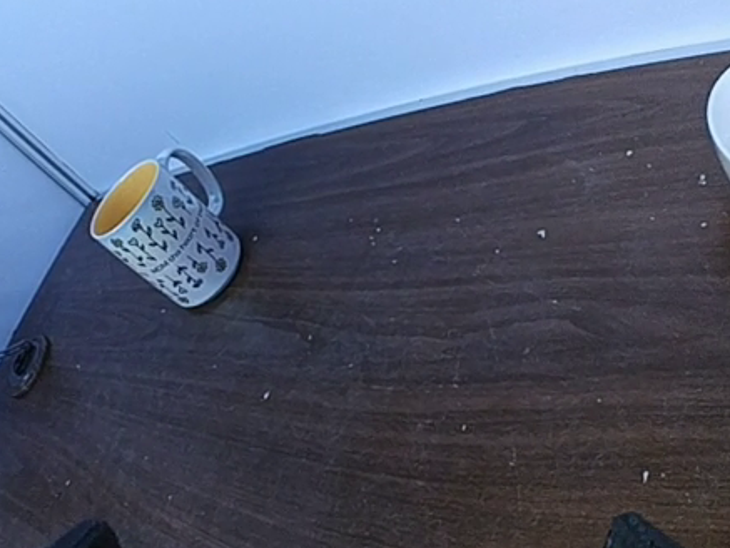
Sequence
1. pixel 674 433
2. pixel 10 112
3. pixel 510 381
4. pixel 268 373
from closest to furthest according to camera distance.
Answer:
pixel 674 433, pixel 510 381, pixel 268 373, pixel 10 112

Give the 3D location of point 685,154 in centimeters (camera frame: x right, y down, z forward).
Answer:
(21.3, -7.7, 32.8)

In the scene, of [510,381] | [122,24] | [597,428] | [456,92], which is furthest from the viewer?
[122,24]

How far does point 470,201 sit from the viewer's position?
411 mm

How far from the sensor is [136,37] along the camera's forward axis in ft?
1.891

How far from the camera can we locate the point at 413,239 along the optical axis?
41.9 cm

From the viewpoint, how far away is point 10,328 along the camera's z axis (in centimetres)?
78.7

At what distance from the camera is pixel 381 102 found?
0.555m

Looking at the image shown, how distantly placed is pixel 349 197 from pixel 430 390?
0.699ft

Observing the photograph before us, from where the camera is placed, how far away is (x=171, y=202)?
0.451 meters

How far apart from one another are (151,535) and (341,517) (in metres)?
0.171

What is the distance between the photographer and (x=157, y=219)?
1.452ft

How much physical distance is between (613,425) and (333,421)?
0.581ft

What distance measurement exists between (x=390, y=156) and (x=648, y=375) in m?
0.304

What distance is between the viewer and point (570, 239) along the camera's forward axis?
34.4 centimetres

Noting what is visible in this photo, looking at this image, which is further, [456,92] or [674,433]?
[456,92]

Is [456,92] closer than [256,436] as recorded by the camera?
No

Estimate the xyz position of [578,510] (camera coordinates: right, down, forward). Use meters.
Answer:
(0.105, 0.116, 0.248)

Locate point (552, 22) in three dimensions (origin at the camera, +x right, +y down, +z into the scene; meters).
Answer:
(0.156, -0.206, 0.420)

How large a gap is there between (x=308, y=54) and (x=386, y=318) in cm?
29.6

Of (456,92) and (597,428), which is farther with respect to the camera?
(456,92)

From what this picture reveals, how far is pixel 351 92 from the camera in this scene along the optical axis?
1.832ft
